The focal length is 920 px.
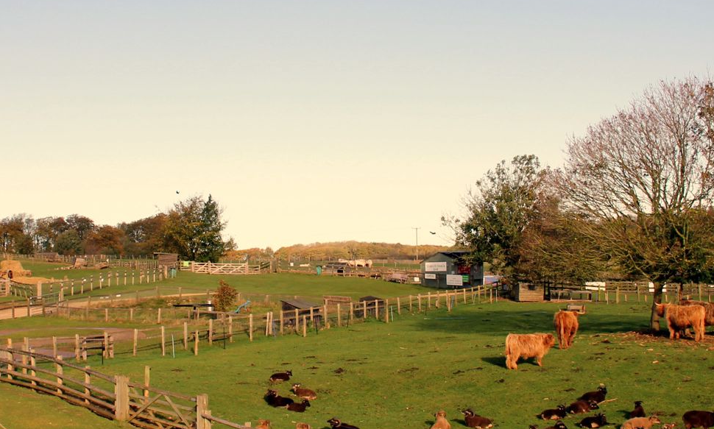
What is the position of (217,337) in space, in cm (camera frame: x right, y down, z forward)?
(-701, 614, 4601)

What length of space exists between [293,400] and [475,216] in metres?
50.3

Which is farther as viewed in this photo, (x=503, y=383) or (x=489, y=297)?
(x=489, y=297)

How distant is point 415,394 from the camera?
29397mm

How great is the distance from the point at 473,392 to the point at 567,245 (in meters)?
26.1

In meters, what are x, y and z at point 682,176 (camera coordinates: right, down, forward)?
(14.51, -1.72, 41.95)

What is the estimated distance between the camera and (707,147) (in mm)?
40683

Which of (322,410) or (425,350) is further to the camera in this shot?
(425,350)

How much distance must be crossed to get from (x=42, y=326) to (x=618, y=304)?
35492 mm

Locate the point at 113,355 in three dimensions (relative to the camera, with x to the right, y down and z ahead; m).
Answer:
(-10.80, 6.23, 40.54)

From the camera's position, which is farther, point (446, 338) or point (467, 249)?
point (467, 249)

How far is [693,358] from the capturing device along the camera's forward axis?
3133 centimetres

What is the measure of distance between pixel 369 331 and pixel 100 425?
958 inches

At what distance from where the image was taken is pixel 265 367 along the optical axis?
36.4 metres

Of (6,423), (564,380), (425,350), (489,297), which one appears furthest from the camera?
(489,297)

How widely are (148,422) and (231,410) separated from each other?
3.25 metres

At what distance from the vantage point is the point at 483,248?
251 feet

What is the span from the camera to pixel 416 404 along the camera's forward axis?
2808 cm

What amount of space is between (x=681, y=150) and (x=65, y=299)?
43.1m

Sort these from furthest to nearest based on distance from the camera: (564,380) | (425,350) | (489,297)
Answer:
(489,297) > (425,350) > (564,380)

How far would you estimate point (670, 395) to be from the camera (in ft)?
85.2

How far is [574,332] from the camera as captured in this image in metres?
37.0

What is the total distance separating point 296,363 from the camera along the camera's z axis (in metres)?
37.0
